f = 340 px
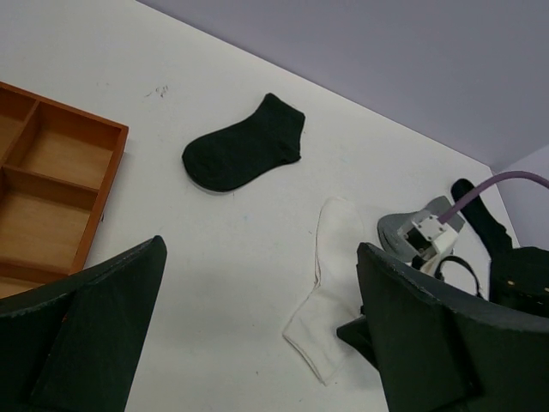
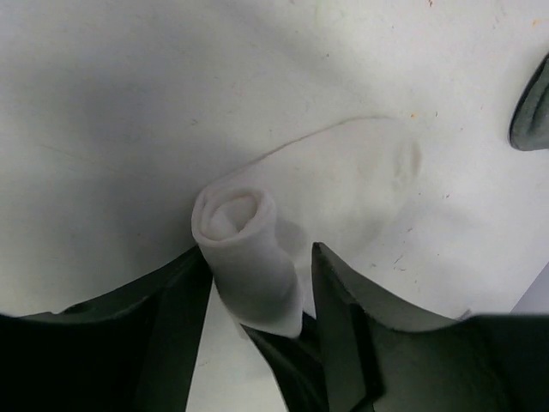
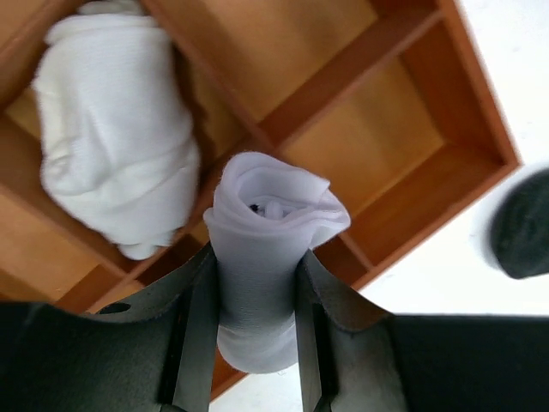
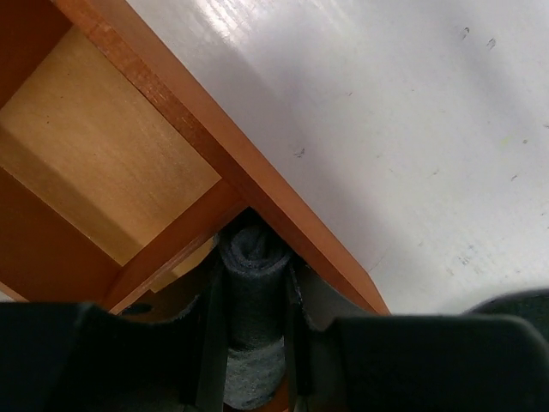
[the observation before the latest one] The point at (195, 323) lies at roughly 87 mm from the camera.
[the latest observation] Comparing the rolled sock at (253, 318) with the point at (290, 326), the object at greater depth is the rolled sock at (253, 318).
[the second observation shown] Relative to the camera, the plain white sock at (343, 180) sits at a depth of 171 mm.
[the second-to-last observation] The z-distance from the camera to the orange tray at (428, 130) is 194 mm.
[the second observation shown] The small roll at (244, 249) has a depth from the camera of 122 mm.
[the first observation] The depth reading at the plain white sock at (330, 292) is 468 mm.
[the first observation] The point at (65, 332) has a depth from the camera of 77 mm.
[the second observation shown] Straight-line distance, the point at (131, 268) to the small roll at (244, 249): 50 mm.
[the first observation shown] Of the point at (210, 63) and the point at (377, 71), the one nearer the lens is the point at (210, 63).
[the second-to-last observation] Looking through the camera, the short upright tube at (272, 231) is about 107 mm away.
